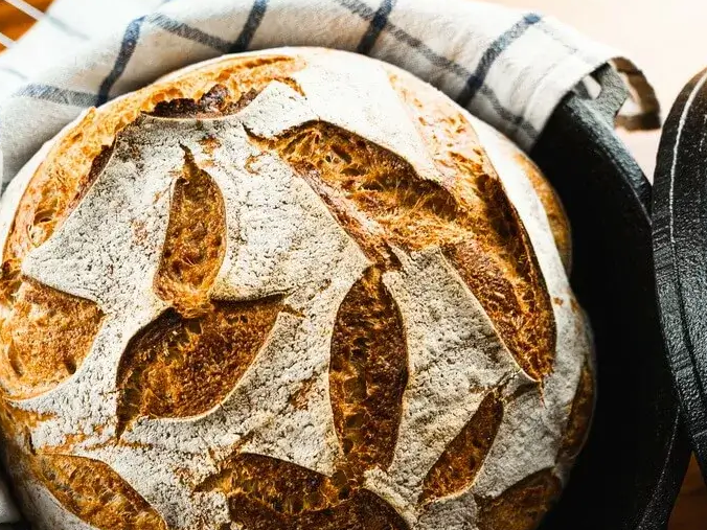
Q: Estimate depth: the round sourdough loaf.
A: Relative to the camera, the round sourdough loaf sits at a depth of 447 mm.
